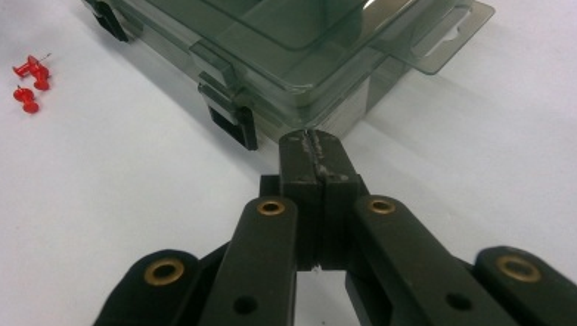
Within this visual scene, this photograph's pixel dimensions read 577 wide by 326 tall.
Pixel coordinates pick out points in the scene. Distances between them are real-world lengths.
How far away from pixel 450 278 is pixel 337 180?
0.106ft

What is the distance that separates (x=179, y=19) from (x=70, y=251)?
10.4cm

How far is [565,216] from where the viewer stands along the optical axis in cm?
11.4

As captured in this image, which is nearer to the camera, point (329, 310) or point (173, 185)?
point (329, 310)

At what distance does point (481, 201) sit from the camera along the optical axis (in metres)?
0.121

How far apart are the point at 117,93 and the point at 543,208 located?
0.202 m

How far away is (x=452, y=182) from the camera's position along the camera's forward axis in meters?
0.126

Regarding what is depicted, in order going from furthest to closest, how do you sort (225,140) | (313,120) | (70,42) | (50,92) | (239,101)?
(70,42) > (50,92) > (225,140) > (239,101) > (313,120)

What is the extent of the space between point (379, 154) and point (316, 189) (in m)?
0.066

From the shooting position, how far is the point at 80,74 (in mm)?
185

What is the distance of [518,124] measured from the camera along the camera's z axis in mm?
135

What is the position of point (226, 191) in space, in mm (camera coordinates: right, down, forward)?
(-26, 12, 135)

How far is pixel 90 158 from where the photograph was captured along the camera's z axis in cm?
15.3

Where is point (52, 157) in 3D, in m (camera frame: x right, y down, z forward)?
(-0.118, -0.003, 0.157)

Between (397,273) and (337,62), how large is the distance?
67mm

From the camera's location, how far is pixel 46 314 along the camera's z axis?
0.391ft

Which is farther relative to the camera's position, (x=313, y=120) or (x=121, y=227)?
(x=121, y=227)

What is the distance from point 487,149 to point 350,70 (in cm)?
7.0

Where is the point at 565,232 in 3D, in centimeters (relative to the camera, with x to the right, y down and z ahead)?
(9.6, 2.4, 11.1)

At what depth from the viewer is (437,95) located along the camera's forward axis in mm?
148

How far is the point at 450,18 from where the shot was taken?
0.404ft

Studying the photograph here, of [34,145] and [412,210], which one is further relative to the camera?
[34,145]

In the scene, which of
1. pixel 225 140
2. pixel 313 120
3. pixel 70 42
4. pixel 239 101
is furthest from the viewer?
pixel 70 42
